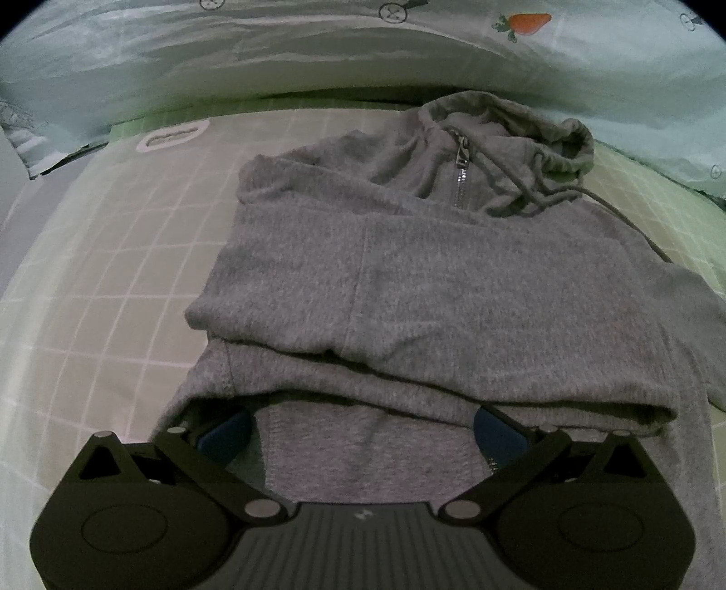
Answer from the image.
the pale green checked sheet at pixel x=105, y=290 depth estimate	7.7 inches
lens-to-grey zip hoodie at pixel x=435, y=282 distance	6.8 inches
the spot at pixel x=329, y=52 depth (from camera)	10.5 inches
